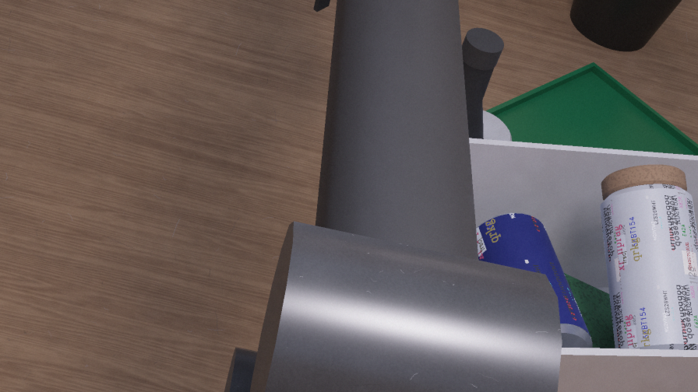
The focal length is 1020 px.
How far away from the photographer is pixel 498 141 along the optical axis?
79.0 cm

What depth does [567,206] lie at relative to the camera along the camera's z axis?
0.853 meters

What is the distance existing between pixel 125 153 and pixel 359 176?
0.616m

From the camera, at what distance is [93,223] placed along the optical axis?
2.825 feet

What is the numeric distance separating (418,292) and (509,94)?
85.9 centimetres

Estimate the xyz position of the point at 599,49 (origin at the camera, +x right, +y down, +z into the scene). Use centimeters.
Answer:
(30.1, -17.7, 123.1)

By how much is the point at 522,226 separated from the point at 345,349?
1.695ft

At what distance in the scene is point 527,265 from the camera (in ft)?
2.457

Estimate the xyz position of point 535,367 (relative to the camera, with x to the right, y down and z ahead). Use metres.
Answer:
(0.053, 0.048, 0.288)

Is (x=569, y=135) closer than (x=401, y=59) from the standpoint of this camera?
No

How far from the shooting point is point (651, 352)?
2.211 feet

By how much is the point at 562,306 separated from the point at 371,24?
1.202ft

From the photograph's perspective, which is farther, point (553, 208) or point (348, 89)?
point (553, 208)

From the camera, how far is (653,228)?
72.1 cm

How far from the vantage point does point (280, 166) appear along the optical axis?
0.961m

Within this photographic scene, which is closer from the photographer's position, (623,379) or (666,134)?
(623,379)

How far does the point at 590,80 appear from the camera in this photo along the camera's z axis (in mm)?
1175

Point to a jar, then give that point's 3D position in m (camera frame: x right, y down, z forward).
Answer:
(651, 257), at (0.212, 0.043, 0.715)
